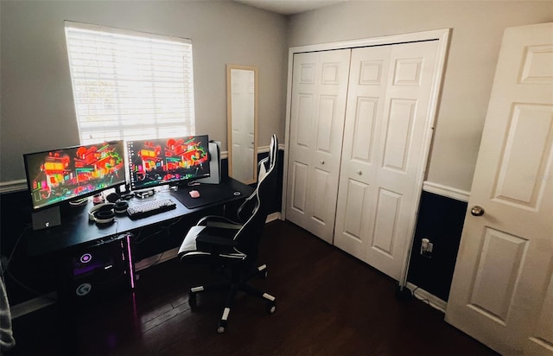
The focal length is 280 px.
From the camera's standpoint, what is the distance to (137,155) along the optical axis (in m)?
2.14

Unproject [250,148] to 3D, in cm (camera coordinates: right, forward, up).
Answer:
(-29, 309, 32)

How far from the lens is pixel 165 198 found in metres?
2.21

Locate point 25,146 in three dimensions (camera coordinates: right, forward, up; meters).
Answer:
(-1.63, 1.85, 0.20)

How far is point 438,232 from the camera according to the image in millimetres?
2164

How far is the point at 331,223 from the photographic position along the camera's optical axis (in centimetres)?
301

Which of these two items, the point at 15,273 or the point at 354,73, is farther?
the point at 354,73

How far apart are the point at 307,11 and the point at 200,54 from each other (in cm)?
117

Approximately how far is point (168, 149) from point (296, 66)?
5.34 ft

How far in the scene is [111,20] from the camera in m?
2.01

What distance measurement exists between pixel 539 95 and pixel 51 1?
2904 millimetres

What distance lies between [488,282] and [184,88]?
8.95 feet

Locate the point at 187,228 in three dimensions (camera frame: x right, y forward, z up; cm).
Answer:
(-85, 272, -48)

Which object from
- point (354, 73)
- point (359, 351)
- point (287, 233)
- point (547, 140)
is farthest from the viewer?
point (287, 233)

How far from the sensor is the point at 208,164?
254cm

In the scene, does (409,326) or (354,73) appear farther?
(354,73)

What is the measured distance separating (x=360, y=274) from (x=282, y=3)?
2.58 m

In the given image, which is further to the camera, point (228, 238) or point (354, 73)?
point (354, 73)

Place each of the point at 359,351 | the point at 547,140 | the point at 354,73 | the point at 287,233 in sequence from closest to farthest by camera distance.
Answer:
the point at 547,140 → the point at 359,351 → the point at 354,73 → the point at 287,233

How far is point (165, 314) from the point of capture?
6.64 feet

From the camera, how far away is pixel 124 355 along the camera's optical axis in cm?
170

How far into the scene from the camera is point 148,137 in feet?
7.97

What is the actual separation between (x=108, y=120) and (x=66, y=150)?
507 millimetres
